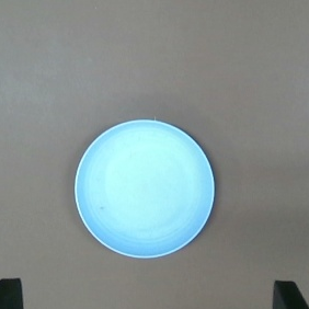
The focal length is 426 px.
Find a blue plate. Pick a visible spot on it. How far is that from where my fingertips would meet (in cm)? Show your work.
Where the fingertips would meet: at (147, 305), depth ~ 16.4 cm
Blue plate: at (146, 188), depth ~ 63.0 cm
Ahead = object depth - fingertip depth = 63.0 - 16.4 = 46.6 cm
Right of the fingertips ~ -3.1 cm
Down from the fingertips ~ 0.3 cm
Distance = sqrt(ahead**2 + right**2 + down**2) = sqrt(46.6**2 + (-3.1)**2 + 0.3**2) = 46.7 cm
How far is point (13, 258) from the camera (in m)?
0.641
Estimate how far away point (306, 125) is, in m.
0.631
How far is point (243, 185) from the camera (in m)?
0.636
